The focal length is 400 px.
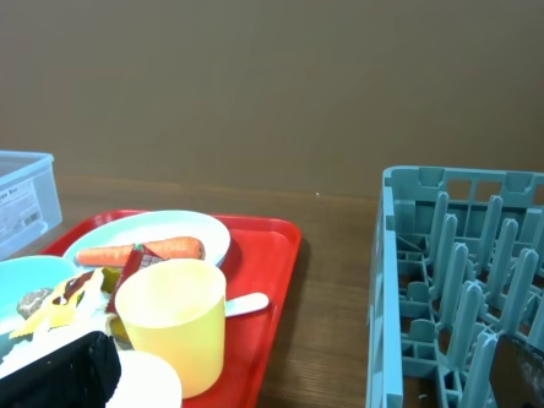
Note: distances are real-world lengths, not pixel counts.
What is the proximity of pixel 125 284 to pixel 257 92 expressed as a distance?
0.392 m

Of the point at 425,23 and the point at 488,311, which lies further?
the point at 425,23

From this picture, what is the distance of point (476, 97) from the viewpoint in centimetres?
51.9

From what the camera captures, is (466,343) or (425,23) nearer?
(466,343)

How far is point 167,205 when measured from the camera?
24.72 inches

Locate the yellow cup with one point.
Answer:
(174, 319)

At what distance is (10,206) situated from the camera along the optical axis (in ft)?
1.602

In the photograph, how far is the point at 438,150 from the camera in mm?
561

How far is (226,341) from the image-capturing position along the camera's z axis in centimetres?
35.2

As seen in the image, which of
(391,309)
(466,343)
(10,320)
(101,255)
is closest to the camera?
(391,309)

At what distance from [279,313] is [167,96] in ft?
1.410

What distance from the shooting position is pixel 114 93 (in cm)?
67.1

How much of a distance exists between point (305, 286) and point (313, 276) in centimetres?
2.0

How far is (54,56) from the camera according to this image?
2.212 ft

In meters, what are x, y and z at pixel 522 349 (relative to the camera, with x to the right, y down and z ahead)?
(0.053, 0.031, 0.079)

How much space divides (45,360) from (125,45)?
2.111 feet

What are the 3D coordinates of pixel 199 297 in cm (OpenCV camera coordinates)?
(-5.7, 7.4, 32.1)

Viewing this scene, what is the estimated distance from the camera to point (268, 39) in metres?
0.566
